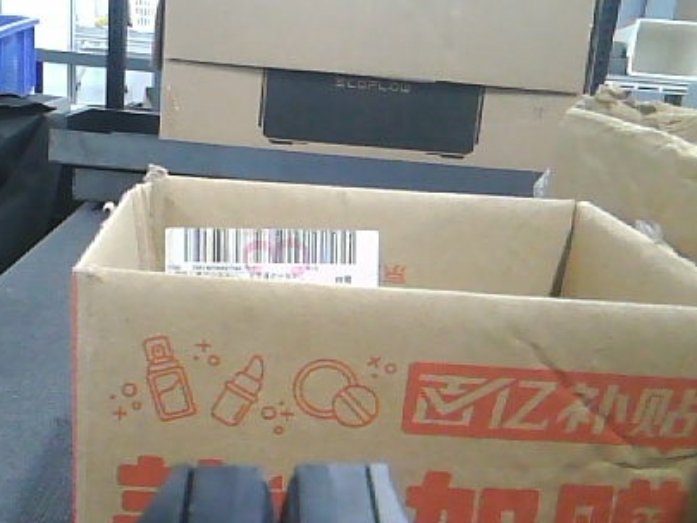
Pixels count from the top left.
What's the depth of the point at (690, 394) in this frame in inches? 9.5
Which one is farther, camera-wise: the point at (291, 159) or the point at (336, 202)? point at (291, 159)
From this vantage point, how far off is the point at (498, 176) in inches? 37.5
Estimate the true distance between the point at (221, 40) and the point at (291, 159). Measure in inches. 5.7
